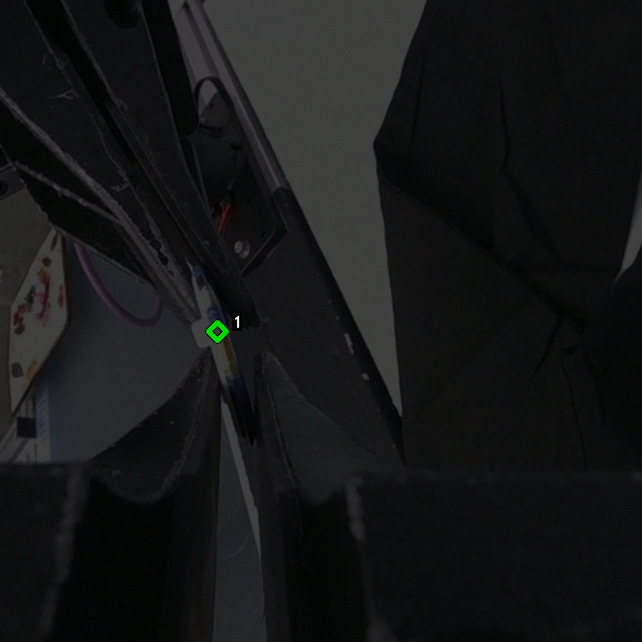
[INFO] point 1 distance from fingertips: 1.9 cm
